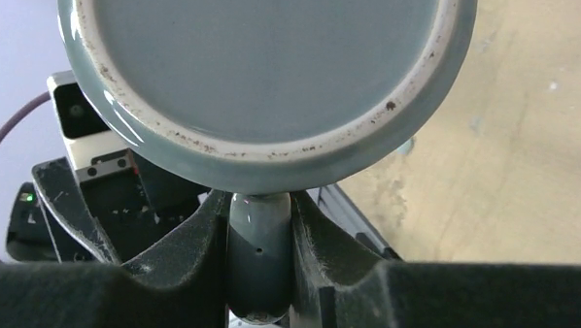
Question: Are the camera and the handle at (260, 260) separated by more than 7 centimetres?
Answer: yes

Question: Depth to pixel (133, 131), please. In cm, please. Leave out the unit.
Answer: 9.3

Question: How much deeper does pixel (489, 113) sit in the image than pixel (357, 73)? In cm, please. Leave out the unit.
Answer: 26.8

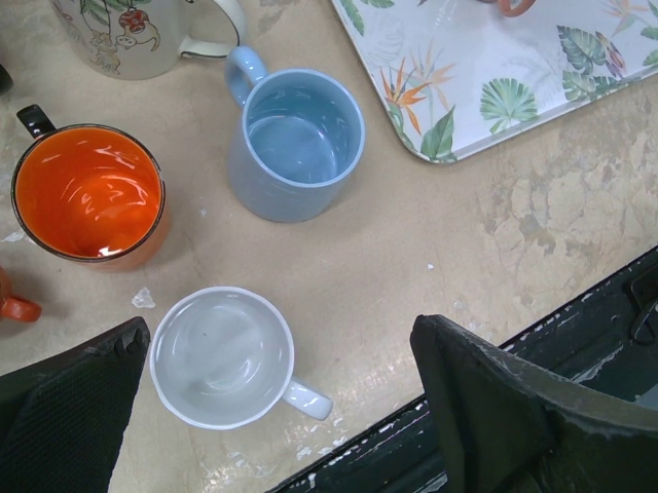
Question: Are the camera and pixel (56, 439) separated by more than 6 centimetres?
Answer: yes

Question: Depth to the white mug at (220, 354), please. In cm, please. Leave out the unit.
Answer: 35.0

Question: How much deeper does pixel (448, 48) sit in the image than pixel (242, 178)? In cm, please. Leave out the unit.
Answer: 12.0

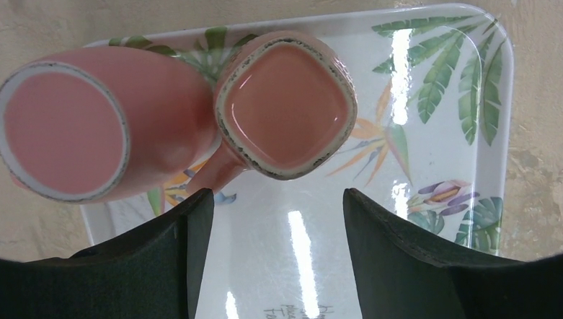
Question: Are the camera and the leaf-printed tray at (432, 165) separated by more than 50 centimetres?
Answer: no

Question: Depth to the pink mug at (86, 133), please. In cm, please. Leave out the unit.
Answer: 12.2

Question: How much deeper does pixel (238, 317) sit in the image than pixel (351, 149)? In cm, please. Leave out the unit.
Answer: 3.5

